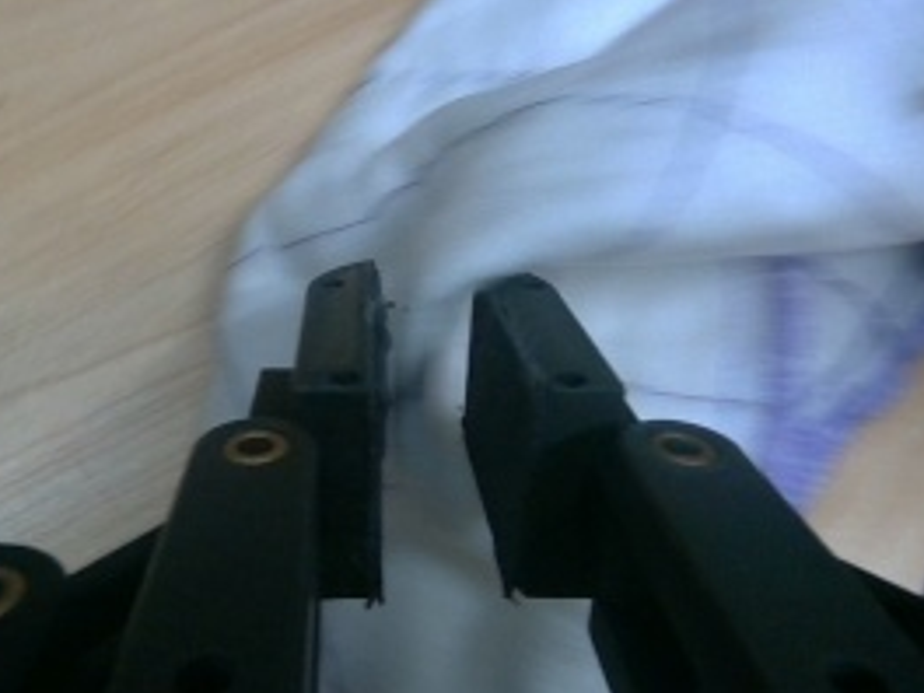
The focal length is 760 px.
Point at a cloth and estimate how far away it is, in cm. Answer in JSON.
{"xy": [680, 113], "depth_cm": 11.1}
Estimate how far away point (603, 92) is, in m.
0.12
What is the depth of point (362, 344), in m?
0.09
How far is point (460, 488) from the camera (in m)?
0.10
